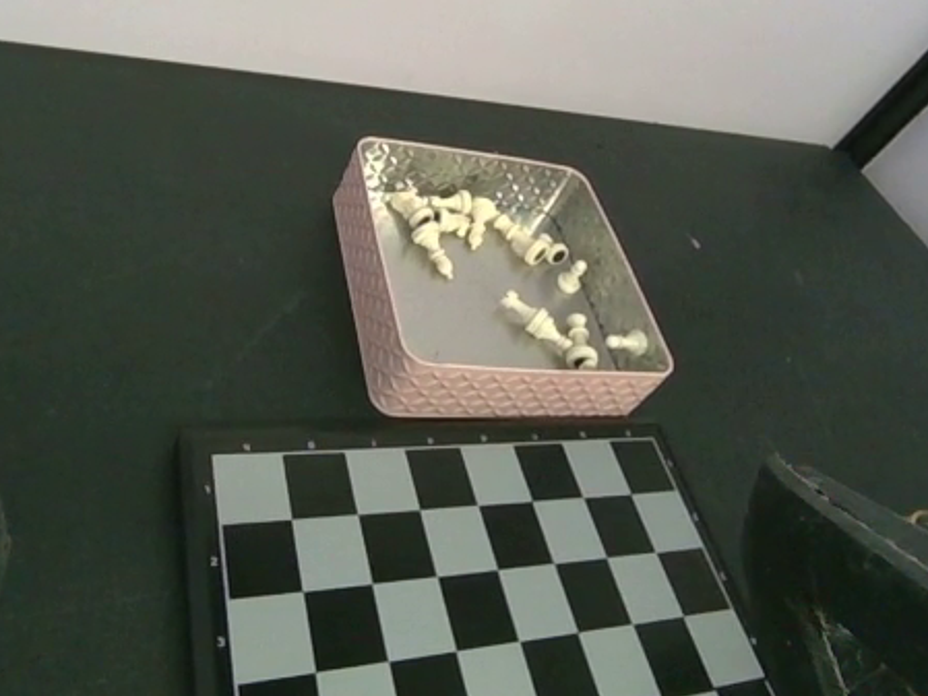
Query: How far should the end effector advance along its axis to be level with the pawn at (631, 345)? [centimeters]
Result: Roughly 33.6 centimetres.
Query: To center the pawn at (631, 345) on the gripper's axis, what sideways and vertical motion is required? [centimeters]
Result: The gripper should go 15.0 centimetres right and 20.1 centimetres down.
